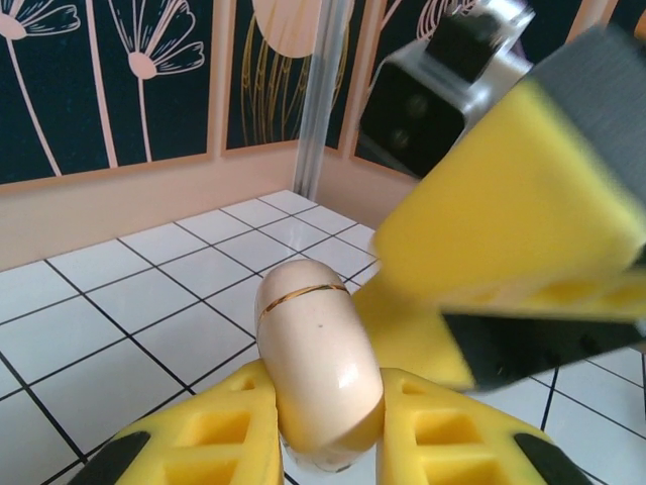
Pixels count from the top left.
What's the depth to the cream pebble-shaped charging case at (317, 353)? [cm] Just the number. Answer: 7.3
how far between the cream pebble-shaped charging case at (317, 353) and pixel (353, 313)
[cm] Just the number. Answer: 1.3
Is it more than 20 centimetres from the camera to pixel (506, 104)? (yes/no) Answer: No
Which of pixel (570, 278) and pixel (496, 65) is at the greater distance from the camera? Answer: pixel (496, 65)
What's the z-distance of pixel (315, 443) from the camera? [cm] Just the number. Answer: 6.9
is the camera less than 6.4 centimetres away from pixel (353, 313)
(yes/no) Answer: No
